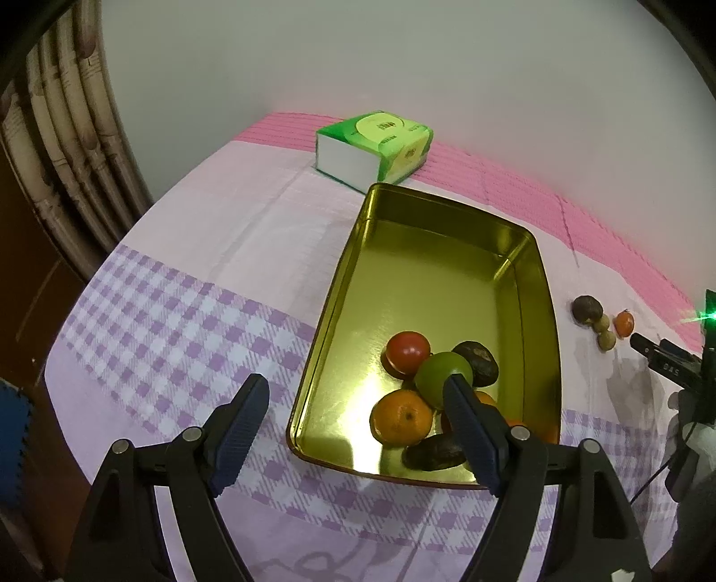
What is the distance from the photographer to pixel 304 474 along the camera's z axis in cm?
15.8

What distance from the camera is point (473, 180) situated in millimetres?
359

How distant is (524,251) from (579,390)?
157mm

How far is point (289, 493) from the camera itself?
0.492ft

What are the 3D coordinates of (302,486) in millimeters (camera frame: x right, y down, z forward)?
(-36, 122, 154)

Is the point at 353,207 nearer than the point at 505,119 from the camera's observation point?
Yes

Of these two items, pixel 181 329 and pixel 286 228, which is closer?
pixel 181 329

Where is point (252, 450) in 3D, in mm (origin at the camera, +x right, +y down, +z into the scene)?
(-71, 100, 162)

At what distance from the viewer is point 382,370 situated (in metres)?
0.201

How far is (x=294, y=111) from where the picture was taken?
1.442 feet

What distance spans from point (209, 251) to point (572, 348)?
15.42 inches

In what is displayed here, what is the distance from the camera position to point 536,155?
34.8 centimetres

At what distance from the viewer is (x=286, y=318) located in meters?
0.213

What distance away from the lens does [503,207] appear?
333 millimetres

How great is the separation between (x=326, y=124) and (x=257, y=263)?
329mm

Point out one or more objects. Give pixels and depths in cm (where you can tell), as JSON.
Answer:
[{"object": "red tomato", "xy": [407, 352], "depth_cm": 18.3}, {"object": "gold tin", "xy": [430, 278], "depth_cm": 24.8}, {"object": "curtain", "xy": [58, 134]}, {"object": "green fruit", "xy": [441, 374]}, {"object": "green tissue pack", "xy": [376, 143], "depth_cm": 26.1}]

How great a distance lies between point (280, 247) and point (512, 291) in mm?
237

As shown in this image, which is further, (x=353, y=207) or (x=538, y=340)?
(x=353, y=207)
